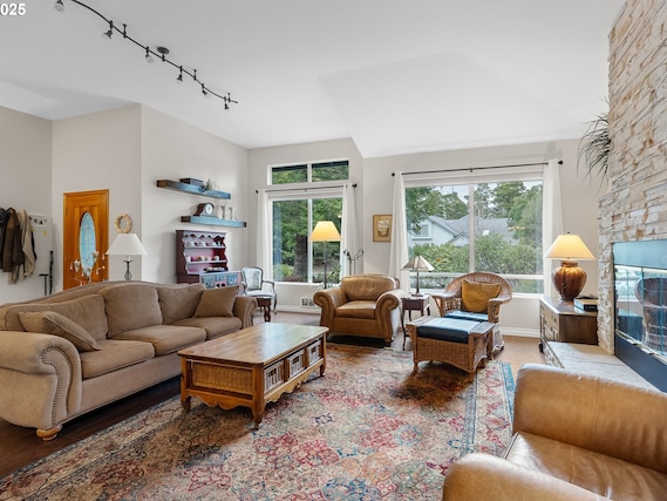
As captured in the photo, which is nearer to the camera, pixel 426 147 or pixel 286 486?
pixel 286 486

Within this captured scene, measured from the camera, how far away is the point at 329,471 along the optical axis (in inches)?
73.9

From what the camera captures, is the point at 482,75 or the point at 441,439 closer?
the point at 441,439

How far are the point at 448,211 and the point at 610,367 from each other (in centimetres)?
316

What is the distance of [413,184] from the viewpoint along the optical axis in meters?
5.42

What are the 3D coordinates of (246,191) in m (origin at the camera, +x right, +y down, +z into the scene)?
(-1.66, -1.13, 6.92)

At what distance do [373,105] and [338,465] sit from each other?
13.3ft

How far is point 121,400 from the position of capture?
2837 millimetres

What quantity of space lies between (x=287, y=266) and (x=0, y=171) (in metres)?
4.24

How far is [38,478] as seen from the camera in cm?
187

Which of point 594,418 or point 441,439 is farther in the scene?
point 441,439

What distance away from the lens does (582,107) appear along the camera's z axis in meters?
3.98

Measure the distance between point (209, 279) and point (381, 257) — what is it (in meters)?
2.68

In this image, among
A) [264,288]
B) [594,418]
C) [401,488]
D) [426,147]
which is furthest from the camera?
[264,288]

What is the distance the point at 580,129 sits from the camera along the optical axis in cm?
433

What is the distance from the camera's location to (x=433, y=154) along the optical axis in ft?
17.4

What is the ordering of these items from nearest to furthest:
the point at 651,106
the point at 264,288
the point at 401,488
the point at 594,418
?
1. the point at 594,418
2. the point at 401,488
3. the point at 651,106
4. the point at 264,288

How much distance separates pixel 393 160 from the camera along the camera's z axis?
552 cm

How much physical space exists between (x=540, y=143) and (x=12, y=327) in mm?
5781

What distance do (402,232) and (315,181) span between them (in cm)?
203

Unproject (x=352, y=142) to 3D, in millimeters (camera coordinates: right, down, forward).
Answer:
(335, -1868, 6136)

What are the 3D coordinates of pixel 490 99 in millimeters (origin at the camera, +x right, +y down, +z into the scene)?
(1894, -1818, 4194)

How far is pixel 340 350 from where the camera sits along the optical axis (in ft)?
13.4
